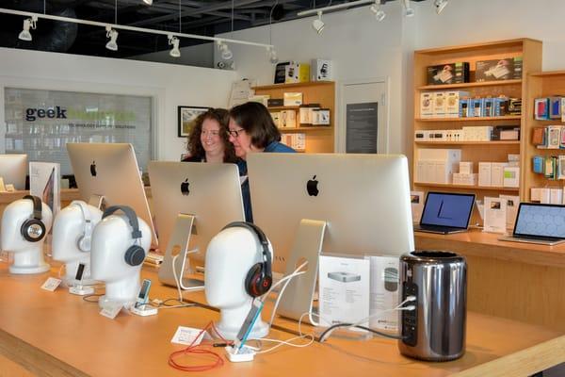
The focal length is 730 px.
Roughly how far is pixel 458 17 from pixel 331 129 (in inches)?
80.1

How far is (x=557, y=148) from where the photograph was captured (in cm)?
669

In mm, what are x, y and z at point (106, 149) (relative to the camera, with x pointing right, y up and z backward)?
(-784, 175, -3260)

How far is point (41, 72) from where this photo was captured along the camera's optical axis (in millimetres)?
8789

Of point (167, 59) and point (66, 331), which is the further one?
point (167, 59)

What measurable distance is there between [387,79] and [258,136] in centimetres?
476

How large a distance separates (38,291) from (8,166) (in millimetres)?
4034

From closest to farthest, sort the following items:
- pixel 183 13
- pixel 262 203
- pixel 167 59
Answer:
1. pixel 262 203
2. pixel 183 13
3. pixel 167 59

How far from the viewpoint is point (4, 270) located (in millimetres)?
3146

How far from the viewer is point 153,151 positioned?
993cm

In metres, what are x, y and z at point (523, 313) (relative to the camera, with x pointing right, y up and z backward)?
(1.42, -0.74, -4.31)

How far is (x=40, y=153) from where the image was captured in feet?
29.7

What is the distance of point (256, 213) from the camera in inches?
98.2

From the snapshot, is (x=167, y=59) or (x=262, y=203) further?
(x=167, y=59)

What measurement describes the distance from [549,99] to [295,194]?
514cm

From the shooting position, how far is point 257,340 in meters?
2.00

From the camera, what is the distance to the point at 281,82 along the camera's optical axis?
939 centimetres

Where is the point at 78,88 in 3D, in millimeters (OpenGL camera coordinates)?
(-2551, 1255, -9133)

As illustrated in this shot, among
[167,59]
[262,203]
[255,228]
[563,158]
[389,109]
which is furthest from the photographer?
[167,59]

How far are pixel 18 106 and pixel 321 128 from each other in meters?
3.67

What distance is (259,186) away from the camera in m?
2.46

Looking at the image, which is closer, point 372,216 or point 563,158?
point 372,216

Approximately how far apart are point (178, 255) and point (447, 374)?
1.32 m
